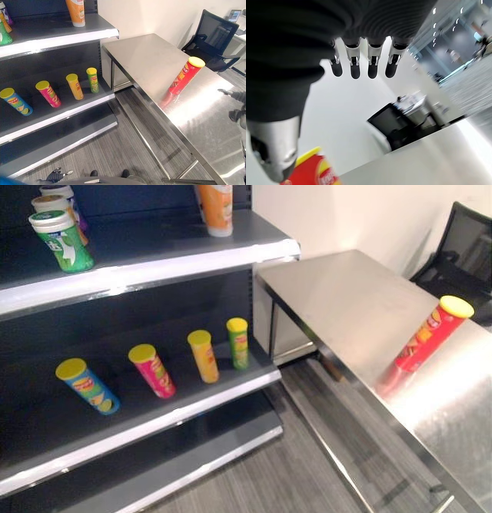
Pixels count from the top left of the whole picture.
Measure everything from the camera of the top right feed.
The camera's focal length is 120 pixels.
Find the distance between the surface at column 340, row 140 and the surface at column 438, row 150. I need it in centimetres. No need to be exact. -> 74 centimetres.
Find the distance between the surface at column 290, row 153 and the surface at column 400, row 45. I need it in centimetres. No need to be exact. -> 12 centimetres.
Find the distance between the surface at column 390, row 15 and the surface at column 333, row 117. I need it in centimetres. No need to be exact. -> 102 centimetres.
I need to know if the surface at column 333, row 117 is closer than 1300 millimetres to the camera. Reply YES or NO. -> YES.
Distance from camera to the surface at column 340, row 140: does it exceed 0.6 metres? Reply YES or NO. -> YES.
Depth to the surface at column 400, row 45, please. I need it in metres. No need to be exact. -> 0.12 metres.
